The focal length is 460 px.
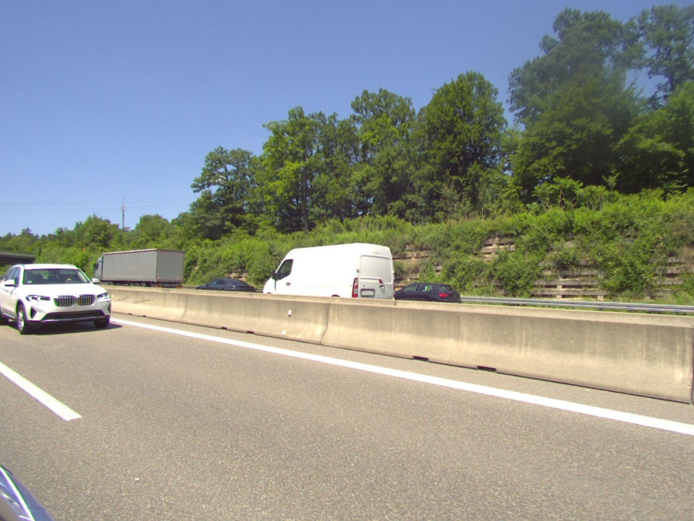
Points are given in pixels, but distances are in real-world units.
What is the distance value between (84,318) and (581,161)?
145 feet

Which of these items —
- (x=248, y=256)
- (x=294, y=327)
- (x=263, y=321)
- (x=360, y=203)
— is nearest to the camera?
(x=294, y=327)

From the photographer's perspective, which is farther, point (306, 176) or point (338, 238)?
point (306, 176)

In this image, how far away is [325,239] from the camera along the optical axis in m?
44.3

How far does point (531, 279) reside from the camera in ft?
94.6

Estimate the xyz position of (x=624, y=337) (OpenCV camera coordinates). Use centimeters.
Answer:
(333, 89, 526)

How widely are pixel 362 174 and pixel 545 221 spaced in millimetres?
32374

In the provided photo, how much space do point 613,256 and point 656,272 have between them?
2350 mm

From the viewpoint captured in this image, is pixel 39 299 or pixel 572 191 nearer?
pixel 39 299

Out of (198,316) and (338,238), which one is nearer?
(198,316)

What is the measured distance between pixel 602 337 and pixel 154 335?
9.50 metres

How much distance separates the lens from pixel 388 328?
310 inches

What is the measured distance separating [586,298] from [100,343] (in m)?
23.8

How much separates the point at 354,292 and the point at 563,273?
18.8 metres

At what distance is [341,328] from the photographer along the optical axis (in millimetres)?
8686

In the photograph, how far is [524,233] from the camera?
3040cm

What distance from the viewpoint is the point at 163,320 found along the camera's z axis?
45.2 feet

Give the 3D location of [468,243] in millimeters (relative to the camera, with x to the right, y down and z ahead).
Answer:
(9024, -1210, 33194)

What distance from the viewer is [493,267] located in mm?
30797

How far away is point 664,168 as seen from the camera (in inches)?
1751

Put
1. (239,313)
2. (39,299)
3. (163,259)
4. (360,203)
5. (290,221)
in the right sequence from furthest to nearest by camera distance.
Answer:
(290,221)
(360,203)
(163,259)
(39,299)
(239,313)

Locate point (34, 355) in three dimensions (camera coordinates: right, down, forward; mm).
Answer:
(-5572, 1649, 8498)

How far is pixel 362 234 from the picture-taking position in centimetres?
4202
